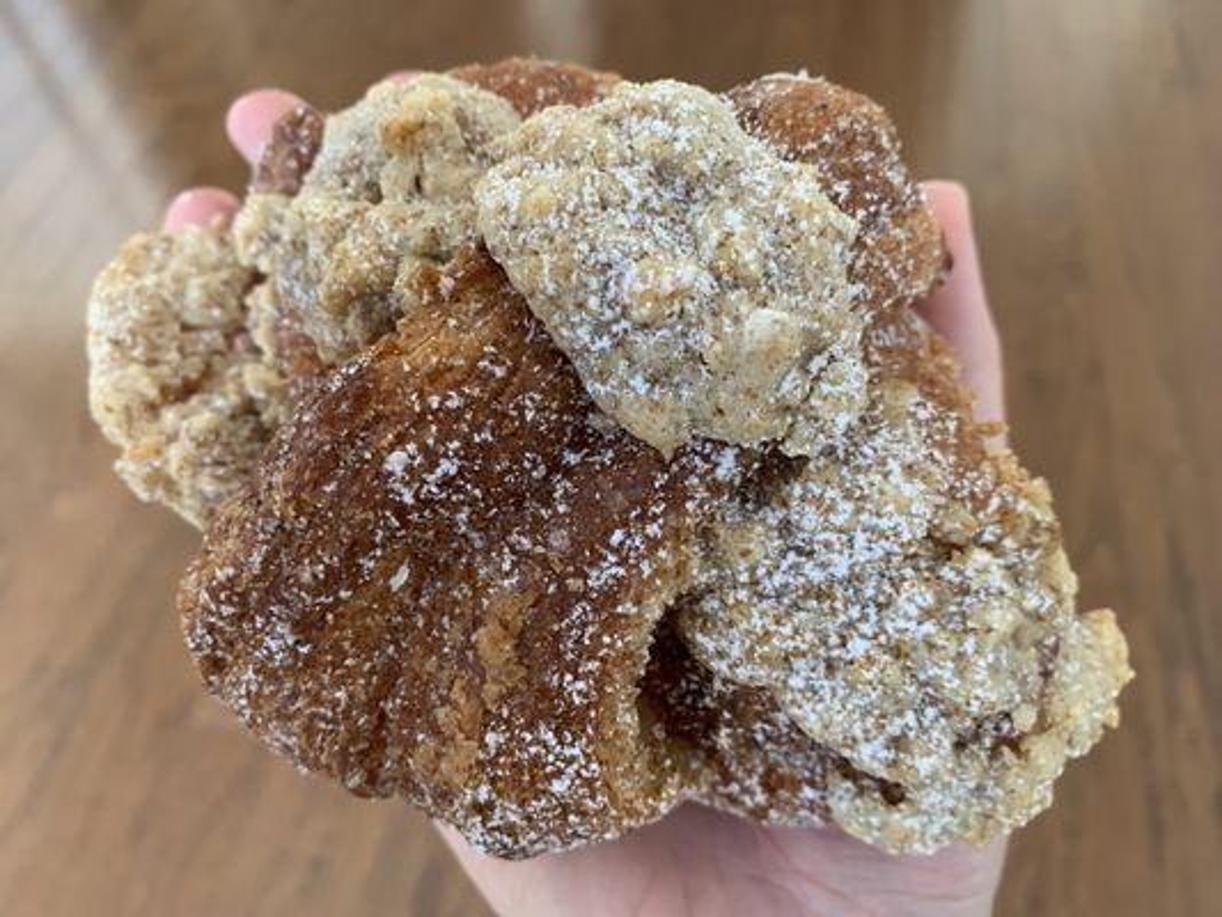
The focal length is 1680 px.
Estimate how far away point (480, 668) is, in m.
0.22
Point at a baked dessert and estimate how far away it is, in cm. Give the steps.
Location: (604, 473)
Edges: (118, 262), (1117, 693)
Span in the image = √((1117 − 118)² + (693 − 262)²) = 1088 px
Real span ≈ 14.5 cm
Distance = focal length × real span ÷ span in the image = 1680 × 14.5 ÷ 1088 = 22.4 cm
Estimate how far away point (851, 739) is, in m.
0.23
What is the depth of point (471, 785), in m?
0.23
